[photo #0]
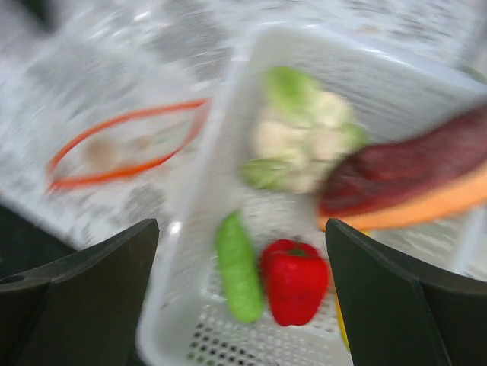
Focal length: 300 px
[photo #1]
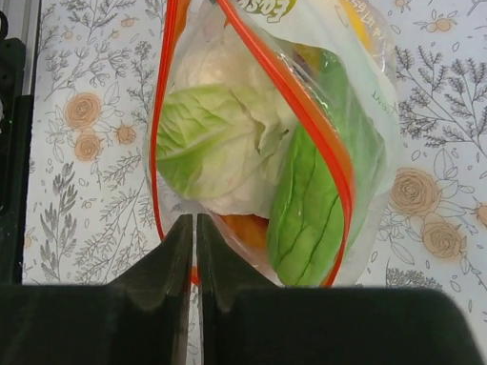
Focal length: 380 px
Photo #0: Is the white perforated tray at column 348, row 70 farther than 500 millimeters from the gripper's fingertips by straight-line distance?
no
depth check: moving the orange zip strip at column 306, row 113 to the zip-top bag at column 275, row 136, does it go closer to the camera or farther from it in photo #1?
farther
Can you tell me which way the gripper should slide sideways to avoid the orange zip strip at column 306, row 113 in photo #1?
left
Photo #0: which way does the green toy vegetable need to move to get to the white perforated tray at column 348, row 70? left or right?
right
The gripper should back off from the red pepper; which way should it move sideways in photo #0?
left
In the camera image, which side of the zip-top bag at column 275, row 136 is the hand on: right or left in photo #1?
left
